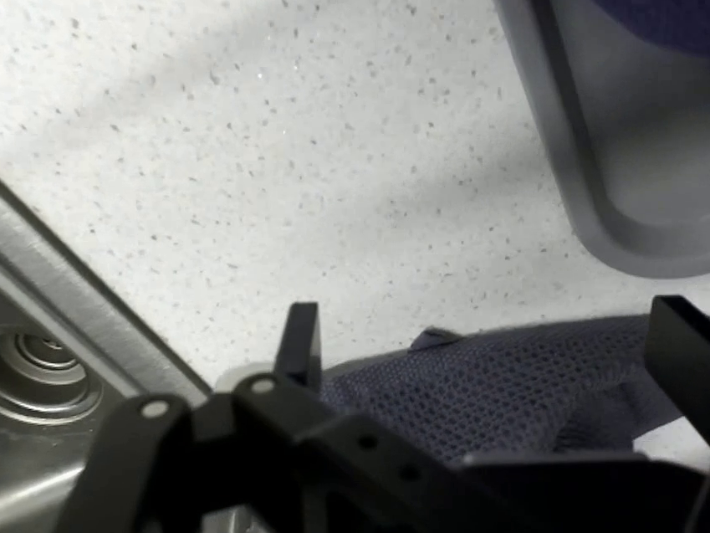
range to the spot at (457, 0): 22 centimetres
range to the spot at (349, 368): 34 centimetres
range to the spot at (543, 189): 27 centimetres
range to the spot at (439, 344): 32 centimetres
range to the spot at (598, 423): 31 centimetres
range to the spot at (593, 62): 23 centimetres
